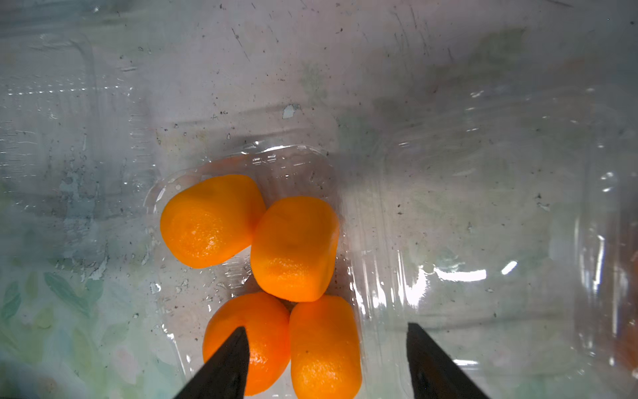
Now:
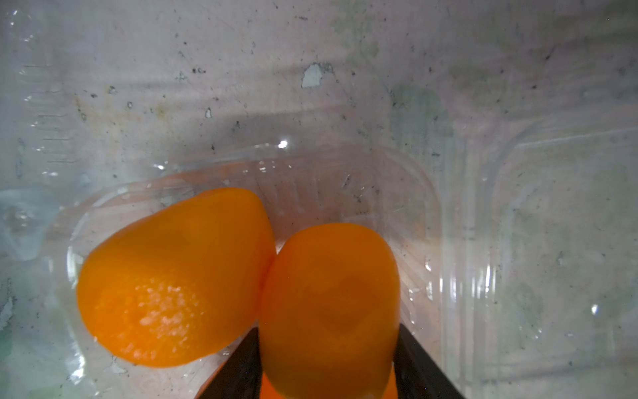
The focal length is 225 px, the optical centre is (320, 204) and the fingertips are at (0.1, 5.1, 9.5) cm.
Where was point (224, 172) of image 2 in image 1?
[234, 165]
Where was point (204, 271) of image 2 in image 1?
[220, 204]
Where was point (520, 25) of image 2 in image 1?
[414, 74]
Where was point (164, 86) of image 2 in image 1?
[204, 122]
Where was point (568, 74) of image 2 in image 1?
[450, 100]
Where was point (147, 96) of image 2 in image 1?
[194, 128]
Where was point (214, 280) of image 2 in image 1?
[225, 210]
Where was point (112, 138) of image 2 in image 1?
[174, 153]
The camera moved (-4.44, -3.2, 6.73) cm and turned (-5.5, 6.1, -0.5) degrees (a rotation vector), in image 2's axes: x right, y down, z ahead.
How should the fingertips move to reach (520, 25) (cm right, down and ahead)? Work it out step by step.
Match in image 1: (414, 74)
Lens distortion: small
Without the rotation = (414, 74) rotated by (5.5, -6.1, 0.5) degrees = (393, 50)
Disparity in x = 393 - 520 = -127 px
Pixels from centre = 393 - 320 = 73 px
Depth = (focal length · move right - pixels from centre · move ahead) / disparity = (225 · (-4.44) - 73 · 6.73) / (-127) = (-999 - 491.29) / (-127) = -1490.29 / (-127) = 11.7 cm
Right of the camera ≈ 10.4 cm
Down from the camera ≈ -8.8 cm
From the fingertips = (right, down, depth) - fingertips = (10.4, -8.8, 11.7) - (0.1, 5.1, 9.5) = (10.3, -13.9, 2.2) cm
If I closed now, would that point be between the fingertips? no
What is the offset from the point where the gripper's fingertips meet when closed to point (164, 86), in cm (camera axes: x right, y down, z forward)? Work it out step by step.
Match in image 1: (204, 122)
Lens distortion: small
Without the rotation = (204, 122) rotated by (5.5, -6.1, 0.5) degrees = (167, 89)
Disparity in x = 167 - 164 = 3 px, too small to triangulate
Depth by eye ≈ 12.4 cm
Right of the camera ≈ -8.7 cm
Down from the camera ≈ -6.1 cm
From the fingertips = (right, down, depth) - fingertips = (-8.7, -6.1, 12.4) - (0.1, 5.1, 9.5) = (-8.8, -11.2, 2.9) cm
If I closed now, would that point be between the fingertips? no
